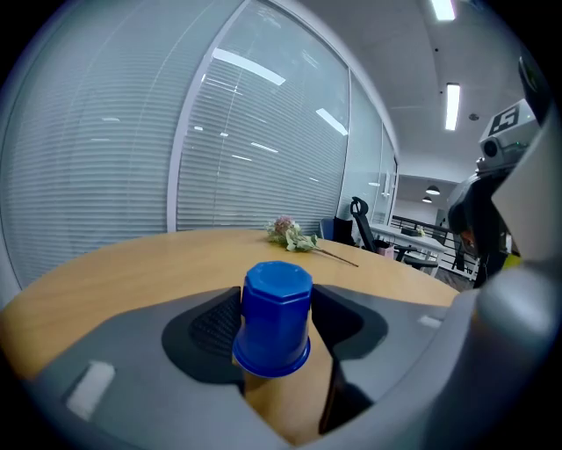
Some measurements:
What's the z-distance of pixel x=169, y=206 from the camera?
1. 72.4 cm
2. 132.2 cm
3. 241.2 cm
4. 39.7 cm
4
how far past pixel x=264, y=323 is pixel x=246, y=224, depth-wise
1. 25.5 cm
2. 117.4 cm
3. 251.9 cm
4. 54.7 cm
4
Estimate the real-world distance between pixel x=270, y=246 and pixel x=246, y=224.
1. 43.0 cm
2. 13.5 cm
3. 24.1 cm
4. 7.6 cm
3
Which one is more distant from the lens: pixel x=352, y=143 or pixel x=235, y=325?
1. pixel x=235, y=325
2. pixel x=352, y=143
2
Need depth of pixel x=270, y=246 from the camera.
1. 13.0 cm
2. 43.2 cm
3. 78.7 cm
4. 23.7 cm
2
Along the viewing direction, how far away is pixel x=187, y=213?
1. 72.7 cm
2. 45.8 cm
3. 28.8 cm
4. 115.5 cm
2
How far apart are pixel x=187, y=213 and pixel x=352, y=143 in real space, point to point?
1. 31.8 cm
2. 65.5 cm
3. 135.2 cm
3
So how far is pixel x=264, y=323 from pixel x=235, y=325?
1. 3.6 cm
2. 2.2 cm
2
